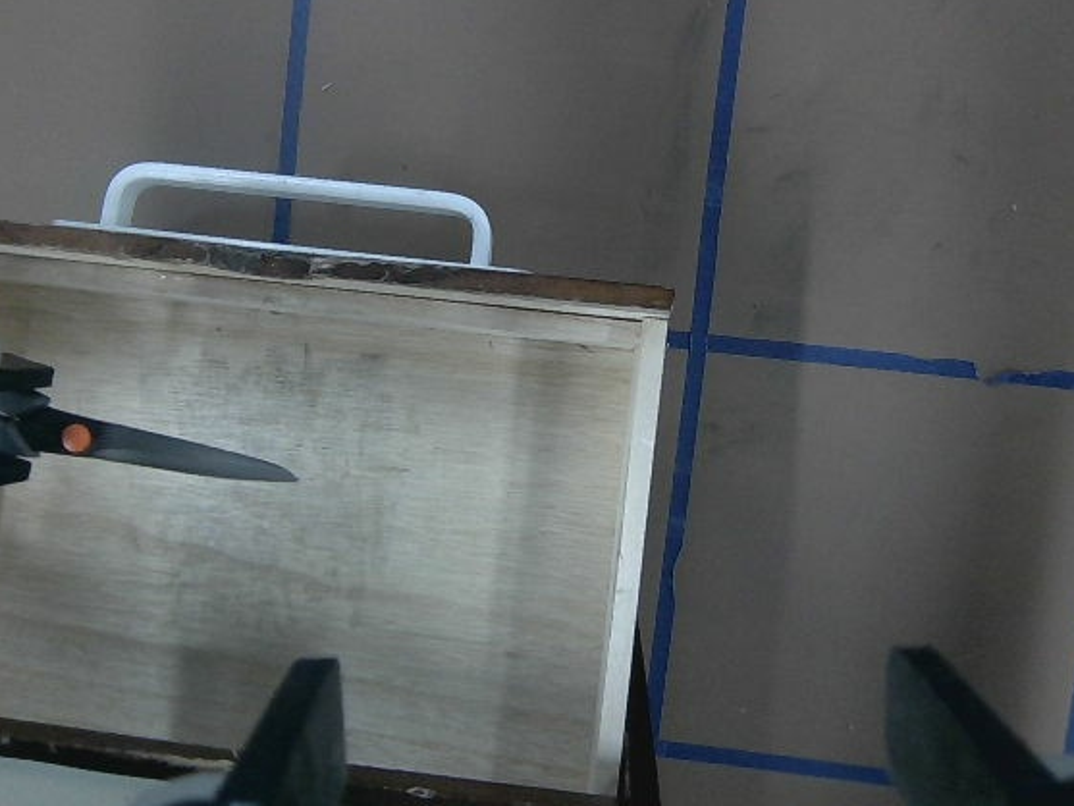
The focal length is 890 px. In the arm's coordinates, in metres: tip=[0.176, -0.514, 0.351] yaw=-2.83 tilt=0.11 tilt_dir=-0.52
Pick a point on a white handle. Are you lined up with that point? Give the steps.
White handle: at (137, 178)
Where the gripper would land: (611, 465)
Offset right in the picture: about -0.202 m
Offset up in the picture: about 0.130 m
Picture right, in the arm's axes = (cos(yaw), sin(yaw)) = (cos(-2.83), sin(-2.83)) = (-0.952, -0.307)
Picture up, in the arm's axes = (-sin(yaw), cos(yaw)) = (0.307, -0.952)
Move = offset right * picture right + offset up * picture up = -0.202 * (-0.952, -0.307) + 0.130 * (0.307, -0.952) = (0.232, -0.062) m
Target = tip + move = (0.176, -0.514) + (0.232, -0.062) = (0.408, -0.576) m
Distance to move = sqrt(0.232^2 + (-0.062)^2) = 0.240 m
Lined up (within 0.02 m)? 0.240 >= 0.02, so no
